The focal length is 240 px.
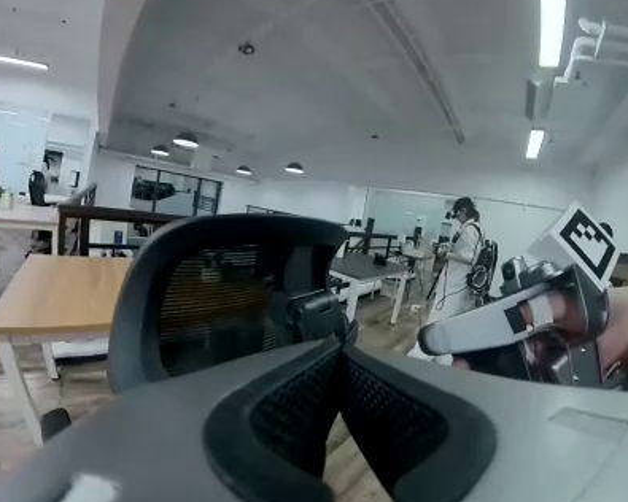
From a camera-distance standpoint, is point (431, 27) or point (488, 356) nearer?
point (488, 356)

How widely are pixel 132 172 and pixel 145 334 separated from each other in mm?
8382

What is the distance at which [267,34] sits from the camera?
2.40 m

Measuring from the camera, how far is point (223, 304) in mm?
238

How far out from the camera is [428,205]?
5256 mm

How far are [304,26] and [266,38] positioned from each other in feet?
2.03

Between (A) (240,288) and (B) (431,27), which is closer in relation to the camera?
(A) (240,288)

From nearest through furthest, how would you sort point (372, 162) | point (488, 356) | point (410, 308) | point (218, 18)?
point (488, 356)
point (218, 18)
point (410, 308)
point (372, 162)

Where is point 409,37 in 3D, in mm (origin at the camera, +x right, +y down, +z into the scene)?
(1009, -2352, 1913)

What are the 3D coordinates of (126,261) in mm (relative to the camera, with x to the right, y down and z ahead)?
(-1105, 81, 1249)

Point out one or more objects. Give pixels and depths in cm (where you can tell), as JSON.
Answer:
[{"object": "office chair", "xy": [228, 299], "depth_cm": 24.1}, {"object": "wooden-topped desk", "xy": [61, 289]}]

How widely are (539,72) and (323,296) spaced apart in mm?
2901

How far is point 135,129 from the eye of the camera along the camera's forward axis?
18.633 ft

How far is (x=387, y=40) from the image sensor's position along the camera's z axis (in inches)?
86.13

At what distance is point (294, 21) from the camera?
213.5cm

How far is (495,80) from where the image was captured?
2.25 meters

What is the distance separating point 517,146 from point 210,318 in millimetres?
6146

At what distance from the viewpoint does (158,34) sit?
7.550 feet
